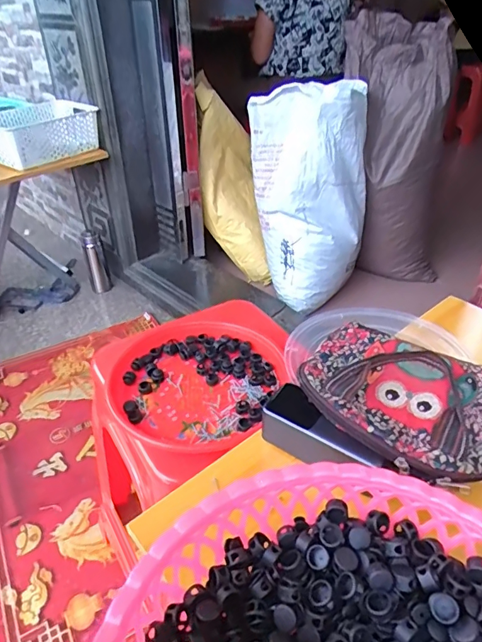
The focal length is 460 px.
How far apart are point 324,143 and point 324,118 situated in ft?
0.220

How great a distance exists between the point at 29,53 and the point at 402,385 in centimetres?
189.1

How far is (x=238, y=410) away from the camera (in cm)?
57.6

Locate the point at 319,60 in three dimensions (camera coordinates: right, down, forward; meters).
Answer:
(0.306, -1.021, 1.807)

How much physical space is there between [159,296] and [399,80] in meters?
1.043

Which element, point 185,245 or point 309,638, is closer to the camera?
point 309,638

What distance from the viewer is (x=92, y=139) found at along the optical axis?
1.399m

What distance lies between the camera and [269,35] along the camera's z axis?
1.825 metres

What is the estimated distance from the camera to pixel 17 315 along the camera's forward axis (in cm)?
157.3

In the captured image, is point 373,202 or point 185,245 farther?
point 185,245

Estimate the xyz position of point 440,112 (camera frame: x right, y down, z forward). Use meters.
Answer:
(0.586, -0.613, 1.356)

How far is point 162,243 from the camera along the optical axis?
1.700 m

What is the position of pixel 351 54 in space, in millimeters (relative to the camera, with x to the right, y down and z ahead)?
(334, -808, 1396)

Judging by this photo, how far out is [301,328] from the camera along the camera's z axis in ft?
2.107

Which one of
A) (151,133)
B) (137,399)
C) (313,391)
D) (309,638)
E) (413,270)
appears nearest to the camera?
(309,638)

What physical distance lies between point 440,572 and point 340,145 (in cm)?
121.1

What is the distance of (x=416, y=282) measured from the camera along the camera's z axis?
1.696 meters

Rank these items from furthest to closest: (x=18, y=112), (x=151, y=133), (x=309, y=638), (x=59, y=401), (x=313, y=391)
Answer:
(x=151, y=133) → (x=18, y=112) → (x=59, y=401) → (x=313, y=391) → (x=309, y=638)

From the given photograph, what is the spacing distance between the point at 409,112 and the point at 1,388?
4.746ft

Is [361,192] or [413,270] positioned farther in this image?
[413,270]

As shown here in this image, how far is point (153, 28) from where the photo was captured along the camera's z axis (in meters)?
1.352

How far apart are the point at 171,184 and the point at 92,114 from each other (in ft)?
1.049

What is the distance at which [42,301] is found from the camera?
5.170 ft
